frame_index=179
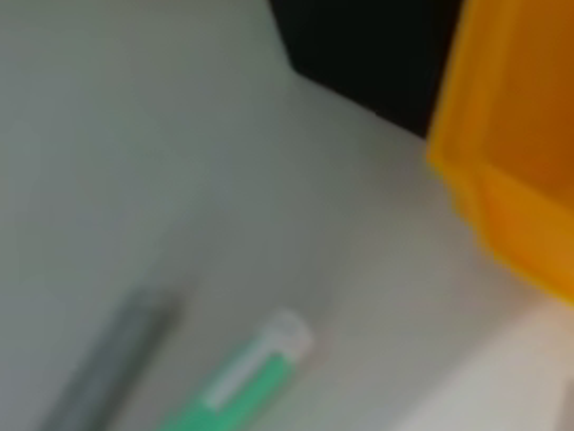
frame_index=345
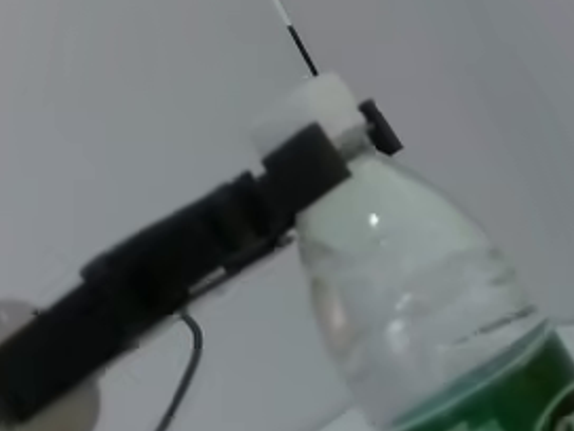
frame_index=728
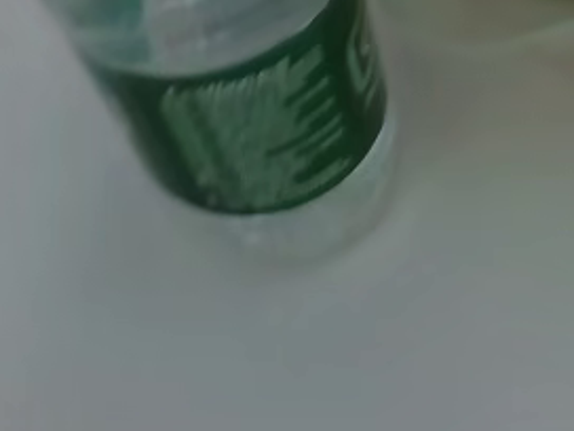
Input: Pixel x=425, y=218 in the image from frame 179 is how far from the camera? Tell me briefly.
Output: Maybe 39.3 centimeters.
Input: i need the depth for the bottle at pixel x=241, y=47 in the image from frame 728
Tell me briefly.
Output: Depth: 23.4 centimeters.
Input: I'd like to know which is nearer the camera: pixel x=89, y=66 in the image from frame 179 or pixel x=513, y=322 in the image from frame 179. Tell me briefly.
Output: Pixel x=513, y=322 in the image from frame 179 is nearer.
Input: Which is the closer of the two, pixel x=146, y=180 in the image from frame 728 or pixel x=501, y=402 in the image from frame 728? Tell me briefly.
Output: Pixel x=501, y=402 in the image from frame 728.
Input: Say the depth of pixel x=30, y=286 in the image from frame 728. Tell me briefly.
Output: It's roughly 31.4 centimeters from the lens.
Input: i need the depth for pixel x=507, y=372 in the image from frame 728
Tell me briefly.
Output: Approximately 27.8 centimeters.
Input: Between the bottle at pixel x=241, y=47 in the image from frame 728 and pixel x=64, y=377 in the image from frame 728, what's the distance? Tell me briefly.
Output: Estimated: 10.4 centimeters.
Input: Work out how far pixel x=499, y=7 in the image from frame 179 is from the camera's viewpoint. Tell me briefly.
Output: It's about 29.8 centimeters away.
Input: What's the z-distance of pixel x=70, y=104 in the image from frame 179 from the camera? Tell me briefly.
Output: That's 45.0 centimeters.
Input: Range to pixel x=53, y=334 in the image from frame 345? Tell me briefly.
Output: Roughly 38.9 centimeters from the viewpoint.
